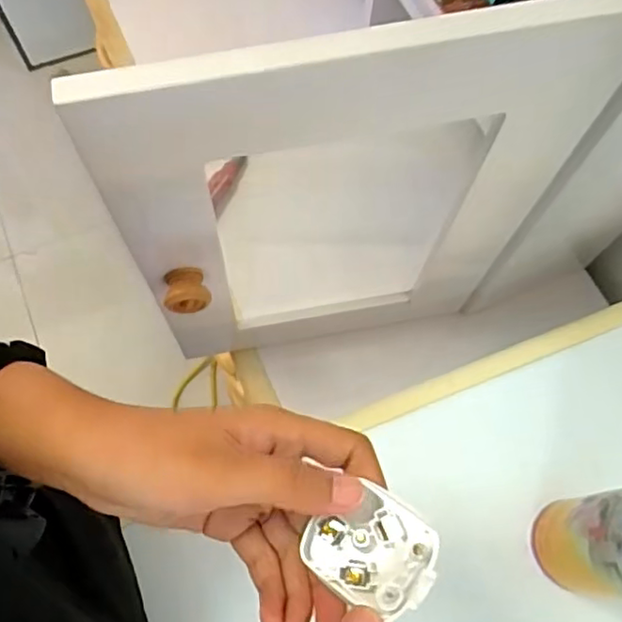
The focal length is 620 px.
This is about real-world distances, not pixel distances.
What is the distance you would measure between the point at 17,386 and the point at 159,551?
0.244 m

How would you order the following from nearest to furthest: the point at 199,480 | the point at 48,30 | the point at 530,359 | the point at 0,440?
the point at 199,480 → the point at 0,440 → the point at 530,359 → the point at 48,30

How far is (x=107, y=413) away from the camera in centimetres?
25.9

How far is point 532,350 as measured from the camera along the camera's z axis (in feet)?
1.696

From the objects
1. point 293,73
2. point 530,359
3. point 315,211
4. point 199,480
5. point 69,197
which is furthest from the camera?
point 69,197

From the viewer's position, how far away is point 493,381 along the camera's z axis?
0.506 meters

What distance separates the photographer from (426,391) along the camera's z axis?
0.502m

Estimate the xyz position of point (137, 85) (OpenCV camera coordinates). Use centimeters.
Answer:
(-8.1, -10.5, 28.5)

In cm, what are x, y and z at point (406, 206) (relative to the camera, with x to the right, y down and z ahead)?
(9.7, -10.8, 65.6)

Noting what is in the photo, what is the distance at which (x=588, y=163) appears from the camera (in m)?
0.433

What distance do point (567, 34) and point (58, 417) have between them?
0.298 metres

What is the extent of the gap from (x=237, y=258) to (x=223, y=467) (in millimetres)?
495

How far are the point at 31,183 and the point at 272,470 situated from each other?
7.066 ft

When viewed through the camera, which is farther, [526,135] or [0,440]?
[526,135]

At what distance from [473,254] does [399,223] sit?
150 millimetres

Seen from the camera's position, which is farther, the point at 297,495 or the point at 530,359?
the point at 530,359

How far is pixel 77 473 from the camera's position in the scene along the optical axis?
24.6 cm

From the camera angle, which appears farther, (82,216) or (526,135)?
(82,216)

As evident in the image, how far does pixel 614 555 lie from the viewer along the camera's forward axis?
351 millimetres

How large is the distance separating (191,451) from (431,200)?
475mm

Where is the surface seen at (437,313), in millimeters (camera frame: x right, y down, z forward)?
(132, 4, 669)

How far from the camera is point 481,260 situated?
1.821 ft

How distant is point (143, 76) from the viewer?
0.286 metres
